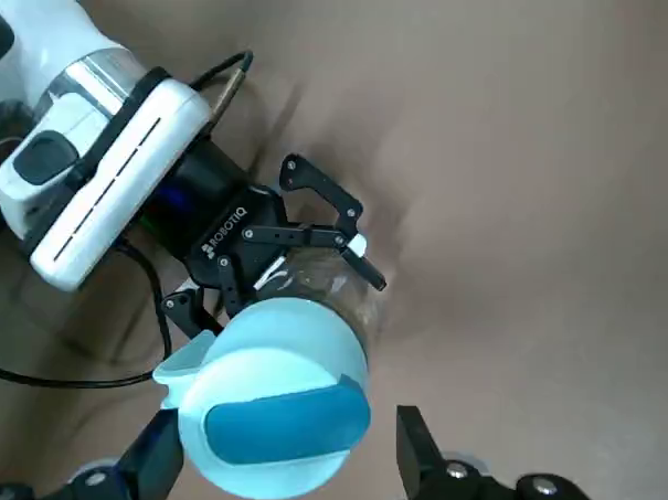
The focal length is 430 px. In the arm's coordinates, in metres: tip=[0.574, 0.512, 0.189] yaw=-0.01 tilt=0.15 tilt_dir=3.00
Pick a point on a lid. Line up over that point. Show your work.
Lid: pixel (269, 402)
Going straight down, the gripper lands at: (292, 416)
Gap right in the picture ≈ -0.001 m
Gap up in the picture ≈ 0.015 m
Picture right, in the arm's axes = (cos(yaw), sin(yaw)) = (cos(-0.01), sin(-0.01)) = (1.000, -0.010)
Picture up, in the arm's axes = (-sin(yaw), cos(yaw)) = (0.010, 1.000)
Move = gap right × picture right + gap up × picture up = -0.001 × (1.000, -0.010) + 0.015 × (0.010, 1.000) = (-0.001, 0.015) m
New position = tip + move = (0.574, 0.512) + (-0.001, 0.015) = (0.573, 0.527) m
Distance to move = √((-0.001)² + 0.015²) = 0.015 m
Lined up before the move (within 0.02 m)? 0.015 < 0.02, so yes
